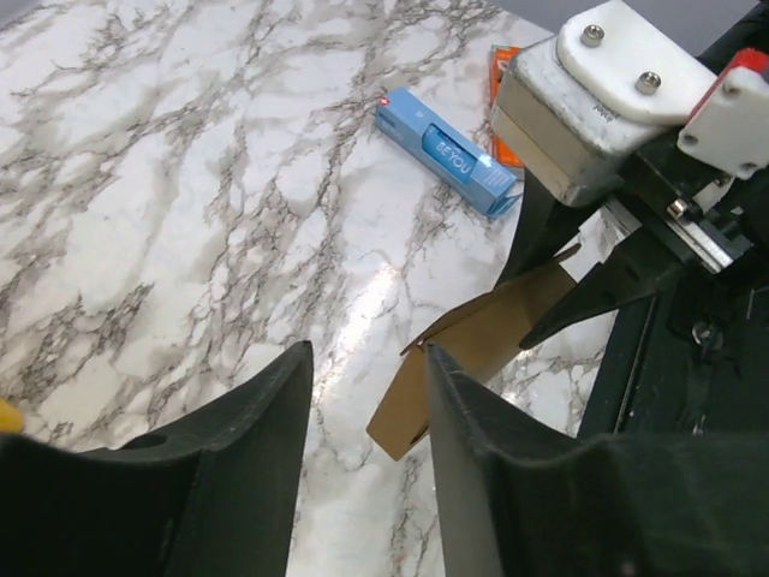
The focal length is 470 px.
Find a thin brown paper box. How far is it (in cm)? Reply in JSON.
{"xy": [482, 331], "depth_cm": 23.5}
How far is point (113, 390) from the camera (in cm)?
35.9
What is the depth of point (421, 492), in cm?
35.9
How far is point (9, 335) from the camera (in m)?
0.365
